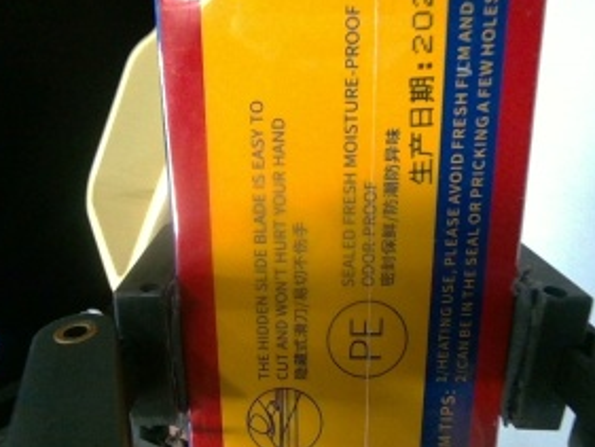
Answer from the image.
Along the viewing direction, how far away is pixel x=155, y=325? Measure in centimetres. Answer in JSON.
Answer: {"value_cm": 6.3}
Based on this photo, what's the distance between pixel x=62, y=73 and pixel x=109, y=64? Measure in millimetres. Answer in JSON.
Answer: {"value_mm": 97}
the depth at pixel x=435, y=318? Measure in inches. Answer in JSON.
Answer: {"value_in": 2.7}
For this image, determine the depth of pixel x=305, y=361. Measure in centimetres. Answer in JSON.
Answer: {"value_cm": 6.9}
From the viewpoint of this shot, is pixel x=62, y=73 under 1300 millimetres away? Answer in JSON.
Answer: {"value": true}
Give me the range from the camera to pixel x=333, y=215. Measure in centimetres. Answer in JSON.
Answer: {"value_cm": 6.3}
